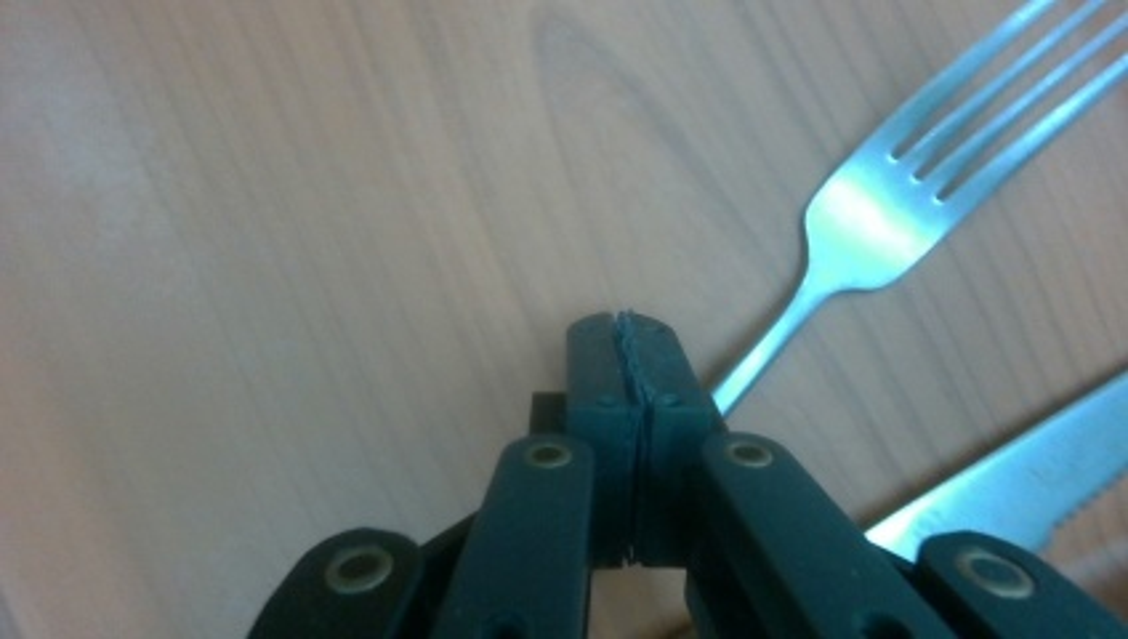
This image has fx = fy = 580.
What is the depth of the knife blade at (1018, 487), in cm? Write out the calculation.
Real span: about 1.9 cm
Edge pixels: (995, 450), (1048, 536)
Apparent span = sqrt((1048 - 995)^2 + (536 - 450)^2) = 101 px
Depth = focal length * real span / apparent span = 580 * 1.9 / 101 = 10.9 cm
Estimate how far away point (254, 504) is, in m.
0.111
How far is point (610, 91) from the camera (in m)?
0.113
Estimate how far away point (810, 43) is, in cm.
11.4
